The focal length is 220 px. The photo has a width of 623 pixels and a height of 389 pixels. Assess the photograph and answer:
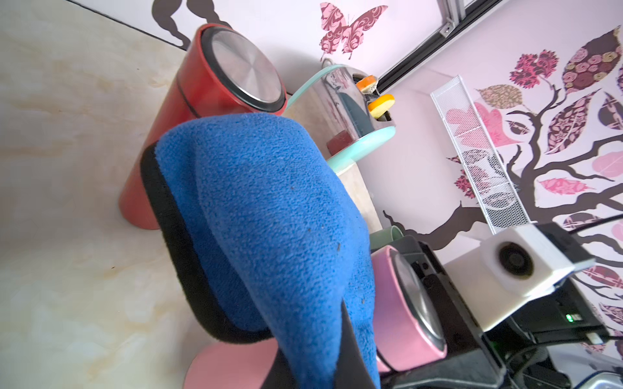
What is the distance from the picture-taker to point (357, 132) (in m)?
0.405

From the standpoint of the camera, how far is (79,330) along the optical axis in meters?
0.188

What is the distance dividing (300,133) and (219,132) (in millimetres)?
38

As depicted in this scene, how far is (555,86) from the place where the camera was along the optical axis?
52.0 cm

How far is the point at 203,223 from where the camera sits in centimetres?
9.3

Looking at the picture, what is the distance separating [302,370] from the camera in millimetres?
58

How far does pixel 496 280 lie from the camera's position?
0.148 meters

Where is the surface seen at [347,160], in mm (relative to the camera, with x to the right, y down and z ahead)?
(69, -50, 448)

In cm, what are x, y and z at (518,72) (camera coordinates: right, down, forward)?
(52.8, -27.7, 56.2)

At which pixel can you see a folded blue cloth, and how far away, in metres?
(270, 208), 0.081 metres

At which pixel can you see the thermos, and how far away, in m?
[400, 323], 0.117 m

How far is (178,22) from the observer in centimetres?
38.2

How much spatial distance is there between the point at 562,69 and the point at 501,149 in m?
0.202

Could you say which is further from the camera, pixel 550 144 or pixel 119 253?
pixel 550 144

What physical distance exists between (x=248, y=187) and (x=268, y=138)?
26 millimetres

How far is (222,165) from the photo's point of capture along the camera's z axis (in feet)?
0.284

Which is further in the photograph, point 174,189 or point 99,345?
point 99,345

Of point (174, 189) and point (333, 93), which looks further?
point (333, 93)

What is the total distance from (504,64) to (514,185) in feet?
0.997
